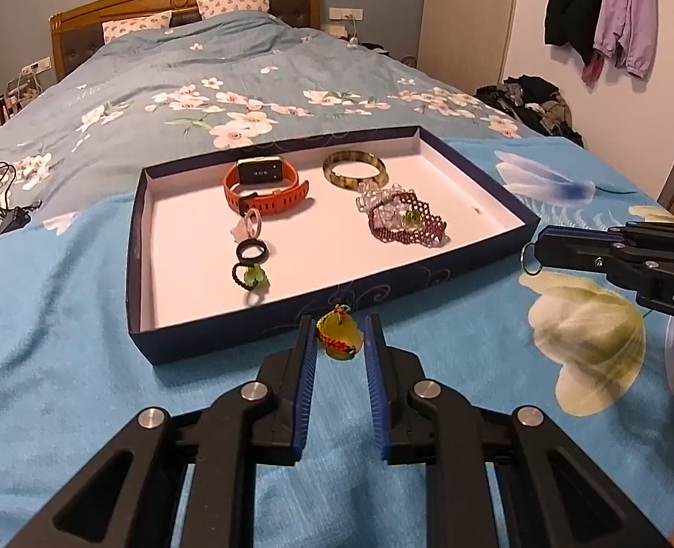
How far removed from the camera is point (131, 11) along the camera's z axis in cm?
127.5

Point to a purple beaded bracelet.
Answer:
[415,223]

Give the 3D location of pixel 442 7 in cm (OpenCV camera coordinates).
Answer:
(76.5, -188.0, 179.4)

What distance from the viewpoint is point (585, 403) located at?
0.160m

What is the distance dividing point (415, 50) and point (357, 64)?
168.8 centimetres

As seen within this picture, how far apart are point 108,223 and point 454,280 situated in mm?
291

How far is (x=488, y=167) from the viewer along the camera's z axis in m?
0.355

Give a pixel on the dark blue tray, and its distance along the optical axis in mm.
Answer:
(215,331), 170 mm

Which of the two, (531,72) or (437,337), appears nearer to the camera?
(437,337)

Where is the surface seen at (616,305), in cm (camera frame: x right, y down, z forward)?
(23.2, 3.4, 21.2)

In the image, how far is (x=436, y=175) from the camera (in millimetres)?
334

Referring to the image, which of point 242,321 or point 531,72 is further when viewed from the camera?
point 531,72

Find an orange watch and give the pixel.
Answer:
[265,189]

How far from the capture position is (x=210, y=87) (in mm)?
719

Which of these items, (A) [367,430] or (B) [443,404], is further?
(A) [367,430]

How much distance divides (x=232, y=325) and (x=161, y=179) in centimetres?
18.5

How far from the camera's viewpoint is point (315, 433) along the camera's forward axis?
0.508 feet

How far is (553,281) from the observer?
0.233 m

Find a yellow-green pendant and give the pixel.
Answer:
[338, 341]

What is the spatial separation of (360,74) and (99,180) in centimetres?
87.5

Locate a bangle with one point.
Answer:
[354, 167]

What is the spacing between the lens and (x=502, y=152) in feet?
1.282
